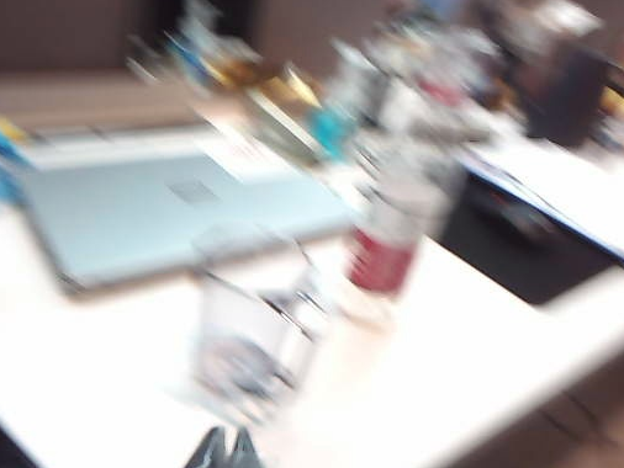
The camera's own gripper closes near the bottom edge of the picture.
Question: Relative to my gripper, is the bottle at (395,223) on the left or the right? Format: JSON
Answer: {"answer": "right"}

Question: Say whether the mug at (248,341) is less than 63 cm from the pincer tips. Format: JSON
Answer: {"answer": true}

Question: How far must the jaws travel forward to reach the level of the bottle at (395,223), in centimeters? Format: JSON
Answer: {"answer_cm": 32.4}

